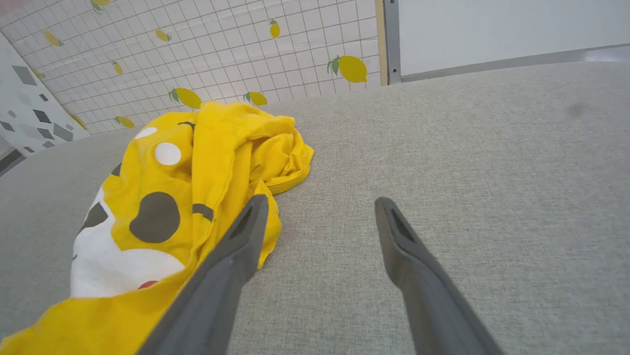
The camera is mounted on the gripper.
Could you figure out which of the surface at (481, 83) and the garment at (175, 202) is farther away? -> the surface at (481, 83)
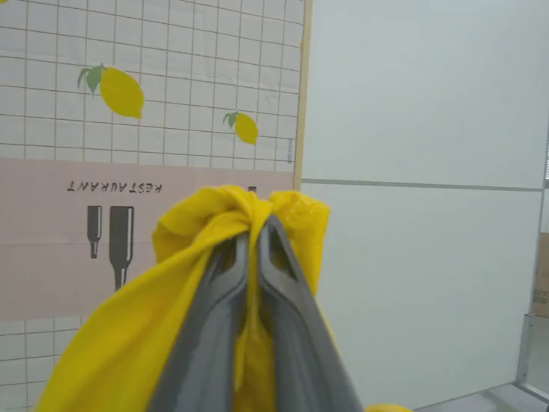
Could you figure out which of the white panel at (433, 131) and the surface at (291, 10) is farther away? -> the white panel at (433, 131)
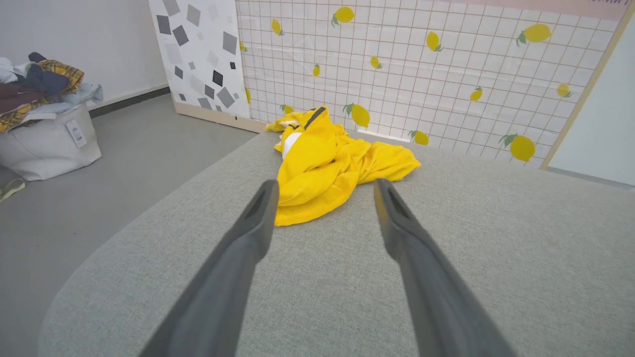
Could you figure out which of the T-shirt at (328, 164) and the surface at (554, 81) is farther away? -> the surface at (554, 81)
